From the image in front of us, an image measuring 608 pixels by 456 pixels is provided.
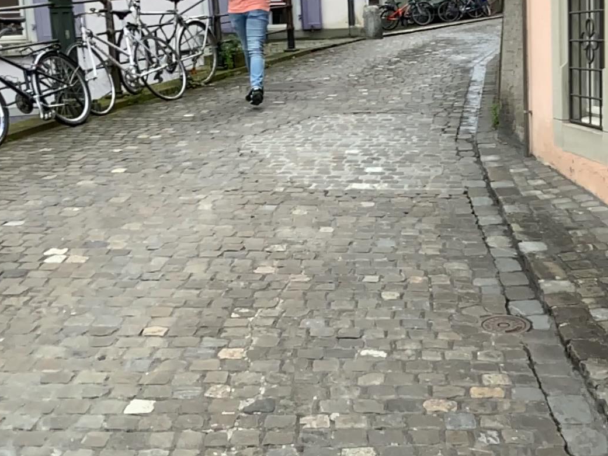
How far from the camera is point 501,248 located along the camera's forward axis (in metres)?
4.16

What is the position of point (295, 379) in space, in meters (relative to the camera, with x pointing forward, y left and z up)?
(3.03, 0.02, -0.48)

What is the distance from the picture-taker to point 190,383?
3.02m

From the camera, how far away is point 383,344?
10.7 ft

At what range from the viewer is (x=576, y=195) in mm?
4876

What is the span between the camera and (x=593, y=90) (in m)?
4.82

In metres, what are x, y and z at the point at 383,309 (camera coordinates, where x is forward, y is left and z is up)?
(3.57, -0.30, -0.31)

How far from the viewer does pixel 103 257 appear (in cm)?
430

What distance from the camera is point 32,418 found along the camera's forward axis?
2.82 meters

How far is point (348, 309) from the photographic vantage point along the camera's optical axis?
3.58 meters

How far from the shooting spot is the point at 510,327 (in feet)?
11.0
